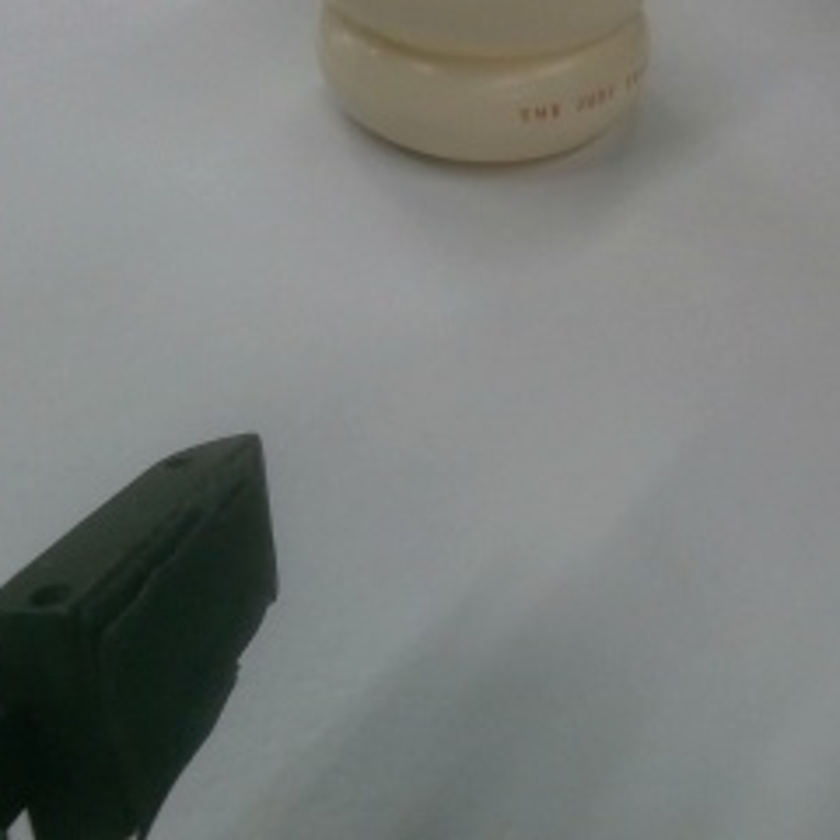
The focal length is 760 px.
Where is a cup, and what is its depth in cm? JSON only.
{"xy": [484, 82], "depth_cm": 20.1}
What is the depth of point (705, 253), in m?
0.209
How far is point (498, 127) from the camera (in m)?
0.209
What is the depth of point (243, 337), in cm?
18.2
